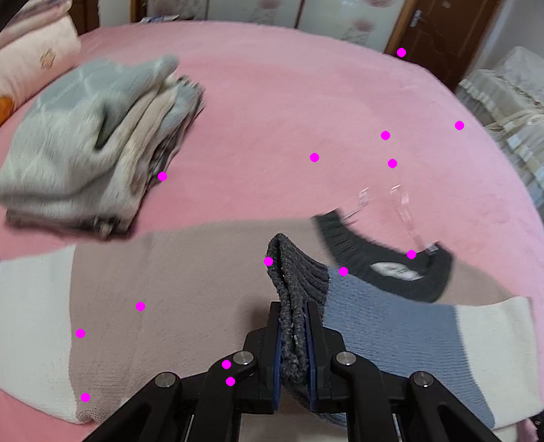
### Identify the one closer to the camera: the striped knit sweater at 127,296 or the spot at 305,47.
The striped knit sweater at 127,296.

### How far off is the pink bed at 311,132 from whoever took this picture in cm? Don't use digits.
Thirty-five centimetres.

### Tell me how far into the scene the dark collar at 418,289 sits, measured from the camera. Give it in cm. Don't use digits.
Twenty-one centimetres.

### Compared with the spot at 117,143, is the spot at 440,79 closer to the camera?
Nope.

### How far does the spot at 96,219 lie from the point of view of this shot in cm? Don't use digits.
Twenty centimetres.

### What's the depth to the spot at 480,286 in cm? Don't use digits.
Twenty-two centimetres.

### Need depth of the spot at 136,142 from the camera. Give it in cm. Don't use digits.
Twenty centimetres.

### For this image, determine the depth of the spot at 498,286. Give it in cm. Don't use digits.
Twenty-three centimetres.

